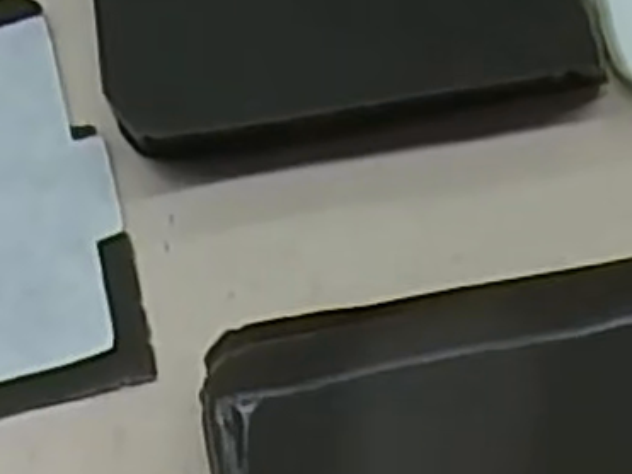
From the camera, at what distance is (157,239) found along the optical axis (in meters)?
0.34

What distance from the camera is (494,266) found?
32.5 centimetres

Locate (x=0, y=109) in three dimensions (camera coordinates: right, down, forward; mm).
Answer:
(-92, -37, 353)

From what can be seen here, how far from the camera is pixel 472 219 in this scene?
13.11 inches

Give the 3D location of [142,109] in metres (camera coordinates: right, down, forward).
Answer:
(-0.048, -0.035, 0.332)

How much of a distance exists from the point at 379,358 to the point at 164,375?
0.06 meters

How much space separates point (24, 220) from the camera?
340 millimetres

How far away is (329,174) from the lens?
34.4 cm

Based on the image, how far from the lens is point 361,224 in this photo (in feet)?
1.11

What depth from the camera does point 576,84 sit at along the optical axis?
0.34 metres

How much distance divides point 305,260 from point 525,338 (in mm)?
64

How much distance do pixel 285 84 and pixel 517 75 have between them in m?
0.07

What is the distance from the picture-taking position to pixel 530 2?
34.1 cm

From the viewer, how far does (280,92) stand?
1.091 ft

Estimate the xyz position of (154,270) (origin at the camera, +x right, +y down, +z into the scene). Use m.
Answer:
(-0.045, 0.009, 0.335)
